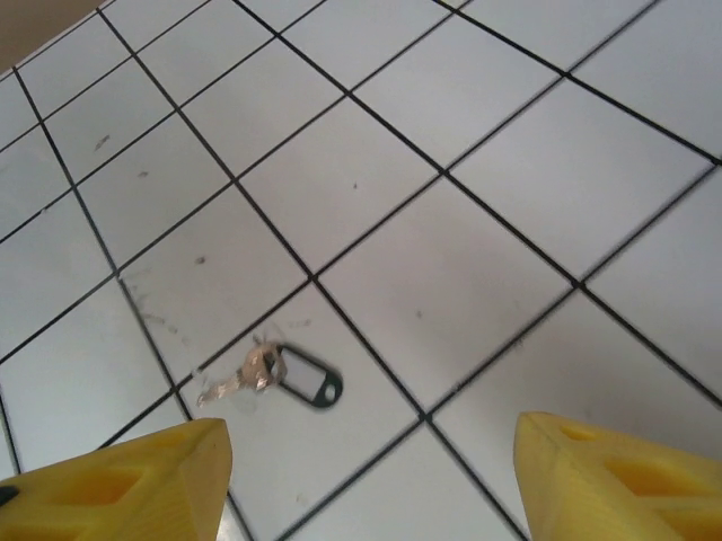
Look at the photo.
(1) How much approach distance remains between the fingertips and the keys? [inches] Round it. Answer in JSON.
Solution: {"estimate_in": 5}
(2) Operator check: the keys left or right of TCP? Answer in JSON.
Solution: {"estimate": "left"}
